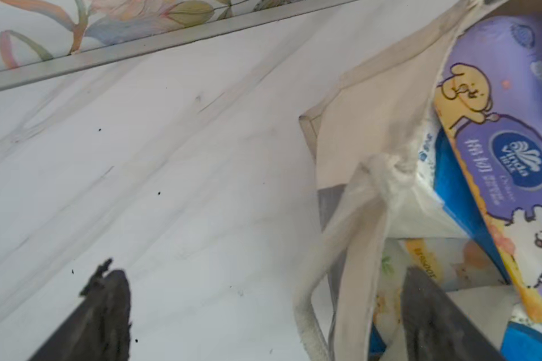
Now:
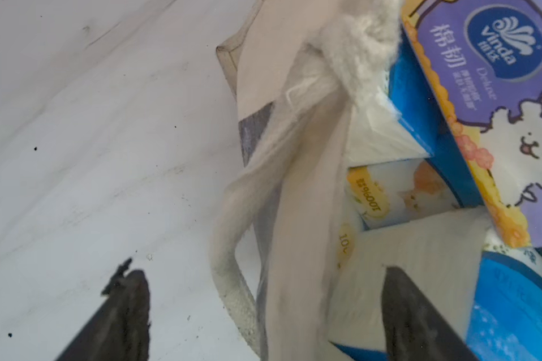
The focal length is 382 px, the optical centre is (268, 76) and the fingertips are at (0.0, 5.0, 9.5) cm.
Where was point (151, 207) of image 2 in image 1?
[244, 250]
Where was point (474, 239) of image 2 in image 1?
[504, 311]
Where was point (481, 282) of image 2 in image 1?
[505, 346]
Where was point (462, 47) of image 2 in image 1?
[488, 158]
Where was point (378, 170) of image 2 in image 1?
[432, 242]
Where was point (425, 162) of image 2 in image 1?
[471, 242]
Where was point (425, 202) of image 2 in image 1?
[474, 275]
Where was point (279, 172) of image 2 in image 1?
[344, 241]
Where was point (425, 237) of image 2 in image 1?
[470, 305]
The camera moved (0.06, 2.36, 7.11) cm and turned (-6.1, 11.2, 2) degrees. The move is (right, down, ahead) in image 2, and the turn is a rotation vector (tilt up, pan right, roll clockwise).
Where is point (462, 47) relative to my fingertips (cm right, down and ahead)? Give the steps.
In image 1: (488, 158)
Lens distortion: small
With the camera's turn undone = (488, 158) rotated by (6.1, -11.2, -2) degrees = (397, 105)
Shift in x = 397 − 462 = -65 px
Pixels from centre = 397 − 268 = 129 px
Depth = (focal length × move right − pixels from centre × move ahead) / shift = (382 × 0.06 − 129 × 7.11) / (-65) = (22.92 − 917.19) / (-65) = -894.27 / (-65) = 13.8 cm
Right of the camera = (x − centre x) × depth / focal length = (462 − 268) × 13.8 / 382 = 7.0 cm
Down from the camera = (y − centre y) × depth / focal length = (47 − 76) × 13.8 / 382 = -1.0 cm
From the fingertips = (right, down, depth) − fingertips = (7.0, -1.0, 13.8) − (0.0, 5.0, 9.5) = (7.0, -6.0, 4.3) cm
Between the fingers? no
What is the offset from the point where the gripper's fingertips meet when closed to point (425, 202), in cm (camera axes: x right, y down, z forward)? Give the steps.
In image 1: (474, 275)
Lens distortion: small
With the camera's turn undone = (474, 275) rotated by (6.1, -11.2, -2) degrees = (384, 208)
Shift in x = 384 − 425 = -41 px
Pixels from centre = 384 − 268 = 116 px
Depth = (focal length × move right − pixels from centre × move ahead) / shift = (382 × 0.06 − 116 × 7.11) / (-41) = (22.92 − 824.76) / (-41) = -801.84 / (-41) = 19.6 cm
Right of the camera ≈ 8.1 cm
Down from the camera ≈ 6.1 cm
From the fingertips = (right, down, depth) − fingertips = (8.1, 6.1, 19.6) − (0.0, 5.0, 9.5) = (8.1, 1.1, 10.1) cm
Between the fingers? no
